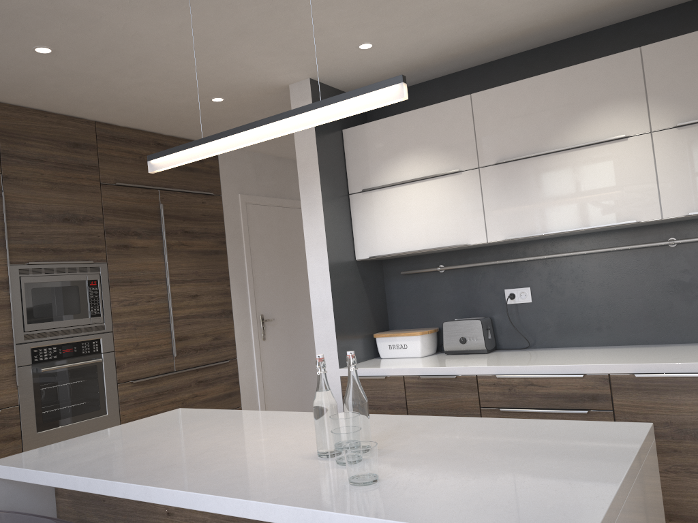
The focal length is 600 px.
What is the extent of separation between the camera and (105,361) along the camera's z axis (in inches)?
144

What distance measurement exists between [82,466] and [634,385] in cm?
212

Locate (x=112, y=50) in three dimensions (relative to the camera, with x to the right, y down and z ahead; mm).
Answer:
(-1096, -982, 2805)

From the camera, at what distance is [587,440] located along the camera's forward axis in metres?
1.49

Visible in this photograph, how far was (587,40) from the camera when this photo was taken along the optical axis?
3.18 metres

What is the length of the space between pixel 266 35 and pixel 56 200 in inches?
64.8

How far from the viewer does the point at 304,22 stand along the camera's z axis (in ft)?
8.95

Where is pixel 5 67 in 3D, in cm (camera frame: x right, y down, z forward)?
(-164, -92, 288)

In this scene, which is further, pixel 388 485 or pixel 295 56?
pixel 295 56

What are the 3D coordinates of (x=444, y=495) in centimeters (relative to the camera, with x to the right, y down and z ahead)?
(19, 47, 122)

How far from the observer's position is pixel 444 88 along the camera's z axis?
3627 mm

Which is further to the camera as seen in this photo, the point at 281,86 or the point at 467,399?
the point at 281,86

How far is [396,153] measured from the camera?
3.45 metres

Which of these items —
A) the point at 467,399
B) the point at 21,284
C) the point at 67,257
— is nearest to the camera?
the point at 467,399

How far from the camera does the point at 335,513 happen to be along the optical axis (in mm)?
1181

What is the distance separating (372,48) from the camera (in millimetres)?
3104

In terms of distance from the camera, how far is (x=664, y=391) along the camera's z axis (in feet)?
8.11

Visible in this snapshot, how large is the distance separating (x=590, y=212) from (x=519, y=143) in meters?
0.50

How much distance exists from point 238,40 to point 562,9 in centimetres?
154

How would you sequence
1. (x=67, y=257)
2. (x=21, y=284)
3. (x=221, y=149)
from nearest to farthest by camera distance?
(x=221, y=149), (x=21, y=284), (x=67, y=257)

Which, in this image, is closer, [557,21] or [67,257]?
[557,21]

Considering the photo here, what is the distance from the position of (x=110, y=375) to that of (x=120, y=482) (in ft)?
7.57

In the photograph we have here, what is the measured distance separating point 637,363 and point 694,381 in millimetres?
214
